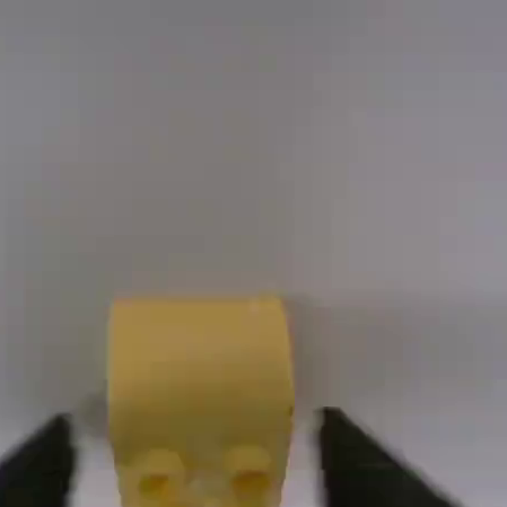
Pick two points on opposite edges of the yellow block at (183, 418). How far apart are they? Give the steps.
Real size ≈ 3.2 cm
Edges: (108, 418), (294, 418)
Size in the image = 294 − 108 = 186 px
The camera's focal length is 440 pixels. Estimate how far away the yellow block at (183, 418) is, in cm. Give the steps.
Depth = focal length × real size / size in the image = 440 × 3.2 / 186 = 7.6 cm
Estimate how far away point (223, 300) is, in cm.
8.5
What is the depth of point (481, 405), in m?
0.110
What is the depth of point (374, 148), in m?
0.075
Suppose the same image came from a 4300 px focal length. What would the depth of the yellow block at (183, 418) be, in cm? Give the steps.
Depth = focal length × real size / size in the image = 4300 × 3.2 / 186 = 74.0 cm
